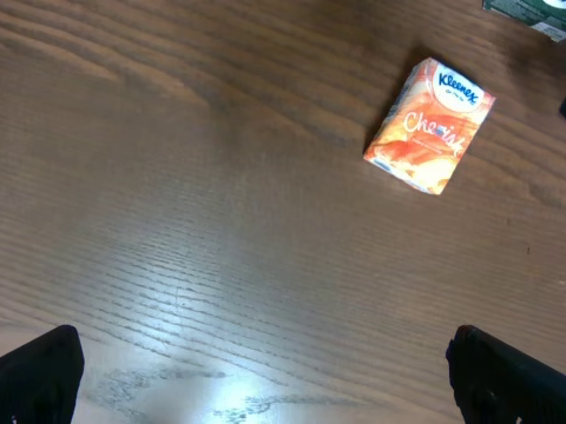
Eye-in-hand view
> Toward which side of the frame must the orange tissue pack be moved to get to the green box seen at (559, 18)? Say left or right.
right
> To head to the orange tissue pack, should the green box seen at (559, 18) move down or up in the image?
down
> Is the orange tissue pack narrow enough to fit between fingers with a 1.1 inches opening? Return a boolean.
False
